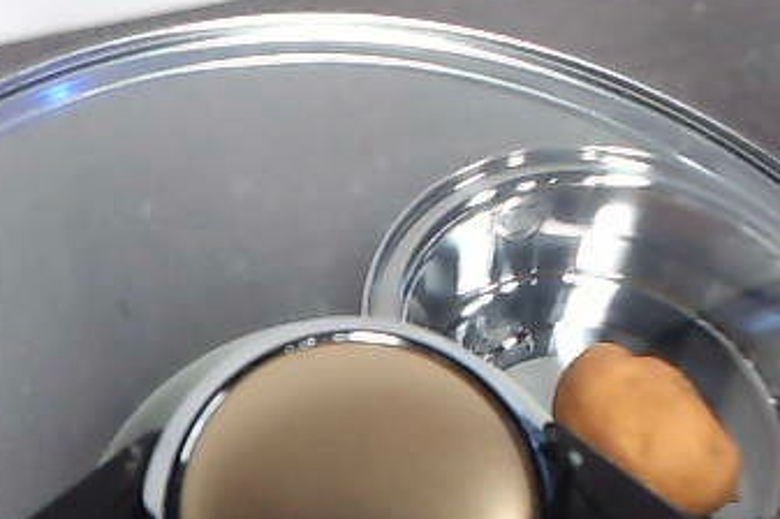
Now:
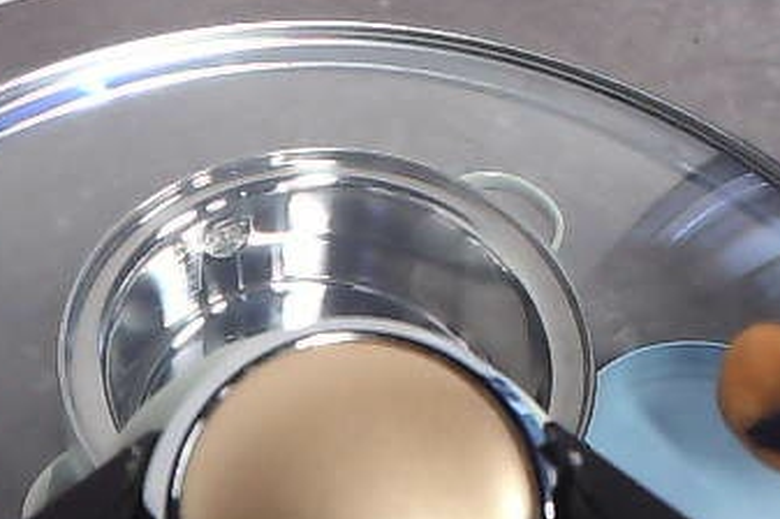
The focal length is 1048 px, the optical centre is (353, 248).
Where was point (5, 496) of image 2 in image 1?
hidden
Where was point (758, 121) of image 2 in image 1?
out of view
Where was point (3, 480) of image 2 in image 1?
hidden
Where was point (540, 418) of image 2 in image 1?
on the gripper
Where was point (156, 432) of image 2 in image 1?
on the gripper
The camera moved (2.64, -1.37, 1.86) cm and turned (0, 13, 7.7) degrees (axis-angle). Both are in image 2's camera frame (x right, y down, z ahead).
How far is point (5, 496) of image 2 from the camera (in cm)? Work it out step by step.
Same point in image 1: hidden, so can't triangulate
Depth ≈ 55.1 cm
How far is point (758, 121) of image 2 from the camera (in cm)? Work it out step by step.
Same point in image 1: out of view, so can't triangulate
Depth ≈ 79.8 cm
